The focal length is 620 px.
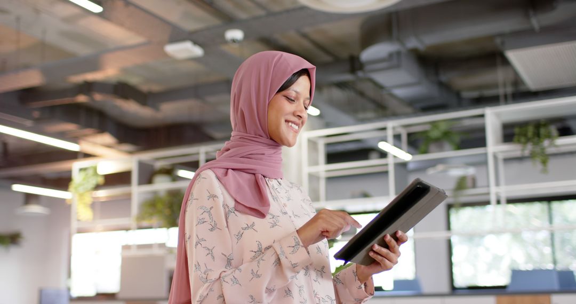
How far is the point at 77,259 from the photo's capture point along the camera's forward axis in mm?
12844

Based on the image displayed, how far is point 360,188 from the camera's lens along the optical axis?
11367 millimetres

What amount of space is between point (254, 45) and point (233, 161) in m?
5.39

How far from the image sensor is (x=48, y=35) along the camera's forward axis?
19.9ft

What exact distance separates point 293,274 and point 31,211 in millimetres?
11405

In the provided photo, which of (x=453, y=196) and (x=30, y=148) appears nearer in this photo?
(x=453, y=196)

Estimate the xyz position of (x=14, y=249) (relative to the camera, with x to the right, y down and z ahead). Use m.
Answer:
(-5.56, 1.98, 12.66)

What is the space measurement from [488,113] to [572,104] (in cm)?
73

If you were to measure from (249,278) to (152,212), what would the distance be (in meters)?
6.48

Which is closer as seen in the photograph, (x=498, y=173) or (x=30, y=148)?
(x=498, y=173)

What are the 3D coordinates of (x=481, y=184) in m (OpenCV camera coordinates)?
(3.21, 0.54, 10.34)

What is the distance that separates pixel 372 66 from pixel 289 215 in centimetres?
464

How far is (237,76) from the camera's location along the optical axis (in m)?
1.38

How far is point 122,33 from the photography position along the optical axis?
612cm

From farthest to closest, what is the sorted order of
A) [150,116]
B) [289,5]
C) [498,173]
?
[150,116] → [498,173] → [289,5]

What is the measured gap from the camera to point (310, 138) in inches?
285

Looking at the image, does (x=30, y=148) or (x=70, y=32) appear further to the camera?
(x=30, y=148)

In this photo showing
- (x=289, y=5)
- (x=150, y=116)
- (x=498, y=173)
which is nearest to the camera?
(x=289, y=5)

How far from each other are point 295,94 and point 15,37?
18.4 feet

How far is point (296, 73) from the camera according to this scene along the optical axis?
134 cm

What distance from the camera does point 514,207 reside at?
9.84 meters

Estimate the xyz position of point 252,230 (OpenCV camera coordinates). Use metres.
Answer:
(-0.07, 0.15, 1.21)

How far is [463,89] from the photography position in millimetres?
8133
